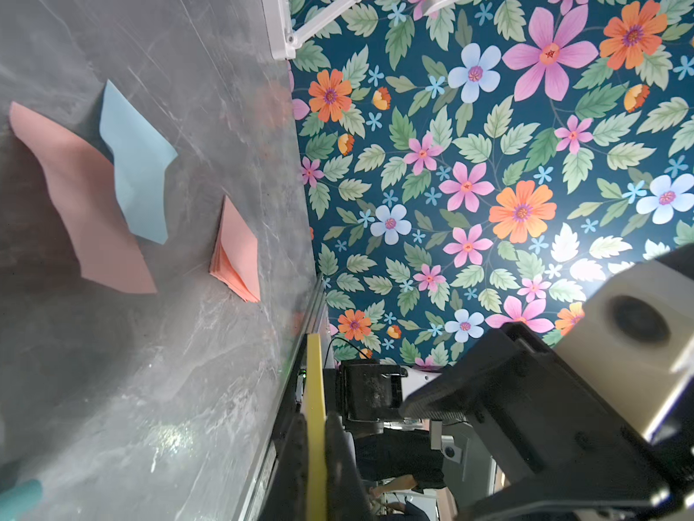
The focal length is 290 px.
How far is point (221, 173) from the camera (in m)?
0.27
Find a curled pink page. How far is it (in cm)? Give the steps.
Pixel: (76, 167)
Edge pixels: (57, 210), (113, 183)
Size in pixels = √((113 − 57)² + (210 − 183)²) = 62 px
Physical size ≈ 3.0 cm
Depth = focal length × physical size / size in pixels = 290 × 3.0 / 62 = 14.0 cm
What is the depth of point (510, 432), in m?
0.17
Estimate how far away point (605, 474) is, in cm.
11.7
